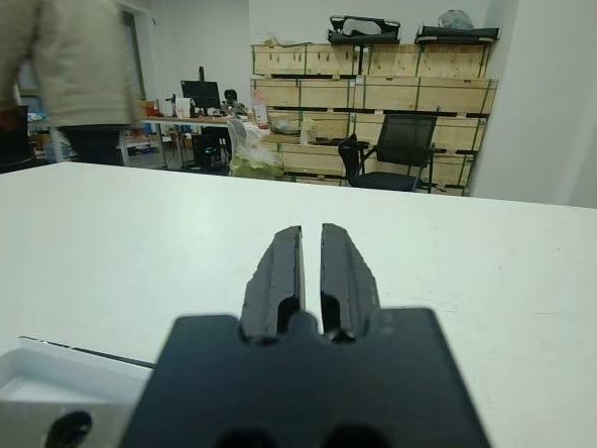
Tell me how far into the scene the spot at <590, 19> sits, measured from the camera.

Its depth is about 171.4 centimetres.

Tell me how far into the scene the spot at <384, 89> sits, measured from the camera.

Its depth is about 248.0 centimetres.

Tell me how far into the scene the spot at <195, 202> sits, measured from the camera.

Its depth is about 51.5 centimetres.

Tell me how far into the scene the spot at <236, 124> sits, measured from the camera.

Its depth is about 242.1 centimetres.

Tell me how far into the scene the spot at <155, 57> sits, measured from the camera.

Its depth is about 446.3 centimetres.

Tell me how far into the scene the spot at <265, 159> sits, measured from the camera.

Its depth is about 244.0 centimetres.

